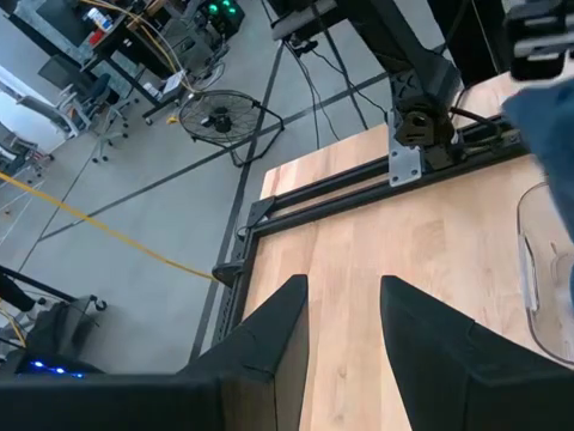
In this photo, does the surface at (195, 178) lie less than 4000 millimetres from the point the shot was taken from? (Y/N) Y
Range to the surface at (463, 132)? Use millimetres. 569 millimetres
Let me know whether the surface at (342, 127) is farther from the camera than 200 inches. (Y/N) N
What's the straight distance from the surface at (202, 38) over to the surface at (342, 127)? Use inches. 114.2 inches
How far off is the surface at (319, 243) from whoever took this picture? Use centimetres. 64.8 centimetres
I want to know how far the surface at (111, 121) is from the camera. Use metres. 5.302 metres
